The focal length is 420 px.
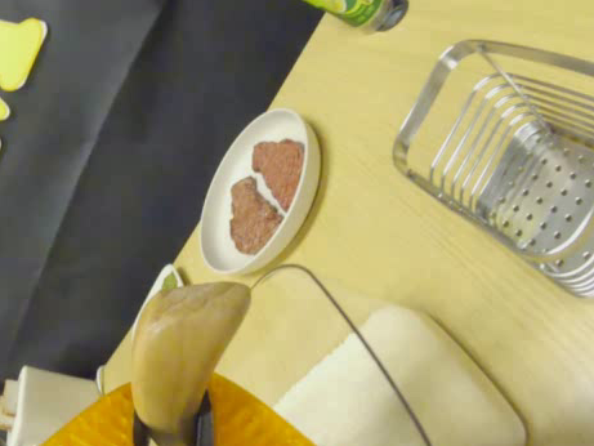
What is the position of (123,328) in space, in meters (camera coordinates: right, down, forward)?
(-0.344, 0.249, 0.767)

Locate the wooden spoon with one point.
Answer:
(182, 342)

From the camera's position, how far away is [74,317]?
28.28 inches

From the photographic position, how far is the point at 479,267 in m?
0.26

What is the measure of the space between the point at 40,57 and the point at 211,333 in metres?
0.68

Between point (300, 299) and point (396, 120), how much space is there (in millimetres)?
205

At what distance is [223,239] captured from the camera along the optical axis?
0.52 m

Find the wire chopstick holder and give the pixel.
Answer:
(530, 155)

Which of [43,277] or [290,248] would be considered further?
[43,277]

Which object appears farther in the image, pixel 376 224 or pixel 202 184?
pixel 202 184

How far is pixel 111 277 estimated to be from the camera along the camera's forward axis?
2.370ft

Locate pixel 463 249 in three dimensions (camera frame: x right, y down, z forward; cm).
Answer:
(12.0, 2.1, 27.6)

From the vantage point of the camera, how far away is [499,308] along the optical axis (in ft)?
0.78

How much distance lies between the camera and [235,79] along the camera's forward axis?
2.199ft

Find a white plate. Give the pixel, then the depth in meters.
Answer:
(259, 187), 0.491 meters

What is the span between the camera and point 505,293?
23.9cm

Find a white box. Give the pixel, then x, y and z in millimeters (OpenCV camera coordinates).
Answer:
(40, 402), at (-364, 322, 484)

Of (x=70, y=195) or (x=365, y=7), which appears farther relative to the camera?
(x=70, y=195)

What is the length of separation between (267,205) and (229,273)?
0.312 feet

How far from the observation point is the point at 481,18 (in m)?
0.30

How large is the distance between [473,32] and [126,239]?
0.66 m
